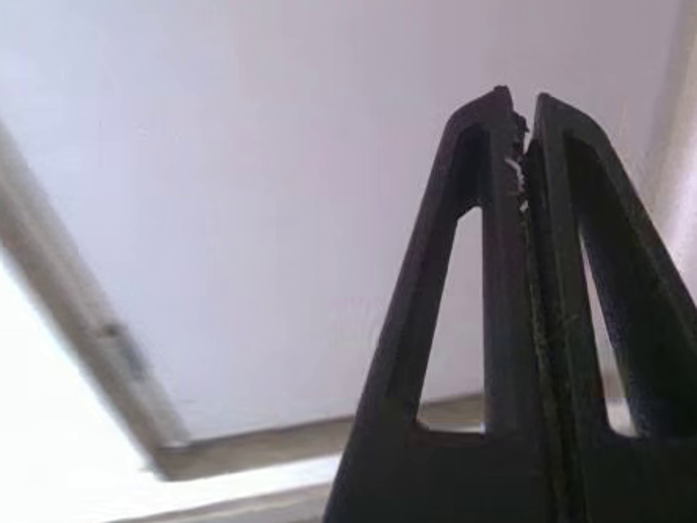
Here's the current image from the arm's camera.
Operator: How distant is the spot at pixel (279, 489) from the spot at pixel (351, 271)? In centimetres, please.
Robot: It comes to 44.0 centimetres.
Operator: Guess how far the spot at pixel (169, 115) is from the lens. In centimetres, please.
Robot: About 74.5 centimetres.
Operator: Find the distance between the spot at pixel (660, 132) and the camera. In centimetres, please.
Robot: Approximately 83.0 centimetres.
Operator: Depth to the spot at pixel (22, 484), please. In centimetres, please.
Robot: Somewhere near 117.3 centimetres.
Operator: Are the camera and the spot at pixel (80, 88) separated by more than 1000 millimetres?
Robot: no
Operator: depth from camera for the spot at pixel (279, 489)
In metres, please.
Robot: Around 1.290 metres.
